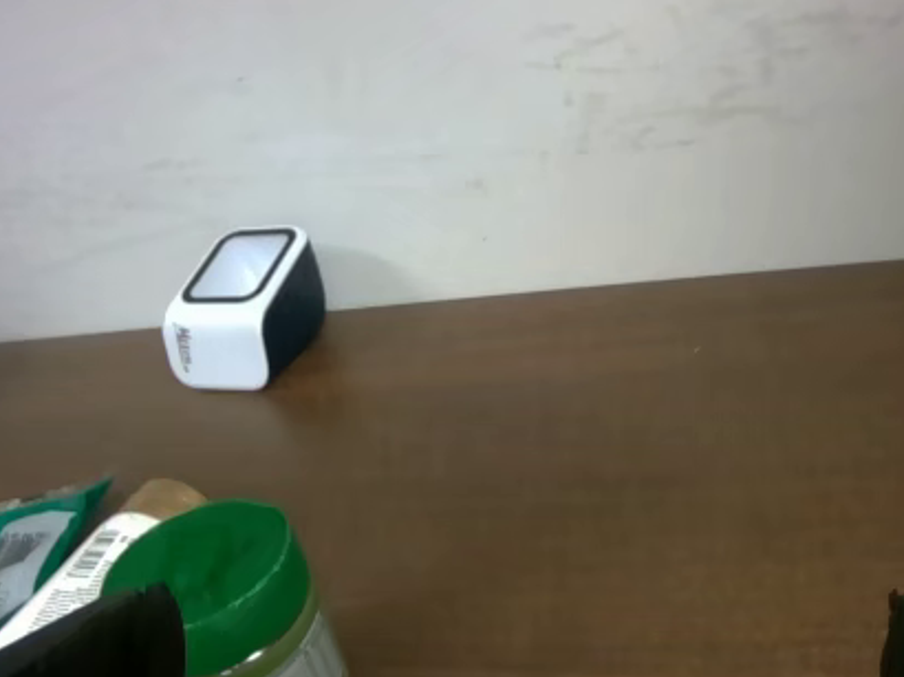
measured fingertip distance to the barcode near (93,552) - 300 millimetres
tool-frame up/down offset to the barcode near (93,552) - Down 137 millimetres
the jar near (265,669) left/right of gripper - Left
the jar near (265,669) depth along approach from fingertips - 106 millimetres
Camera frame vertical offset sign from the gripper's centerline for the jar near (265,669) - Down
